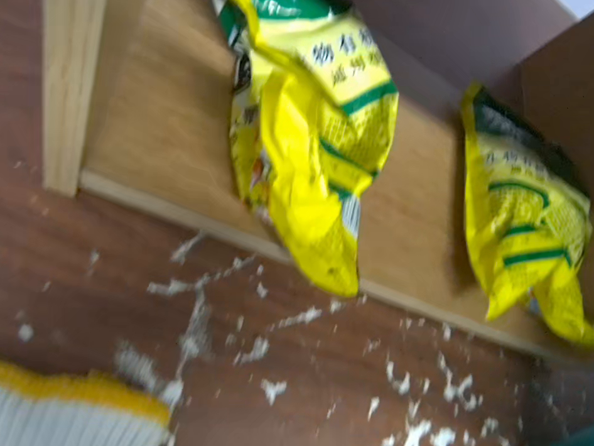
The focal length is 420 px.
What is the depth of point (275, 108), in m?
0.131
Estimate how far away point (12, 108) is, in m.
0.162
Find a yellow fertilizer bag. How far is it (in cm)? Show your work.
Pixel: (316, 93)
Opposite edges: (230, 124), (393, 82)
Span in the image = sqrt((393 - 230)^2 + (124 - 82)^2) = 168 px
Physical span ≈ 6.7 cm
Depth = focal length * physical span / span in the image = 420 * 6.7 / 168 = 16.8 cm
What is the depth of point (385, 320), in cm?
22.6
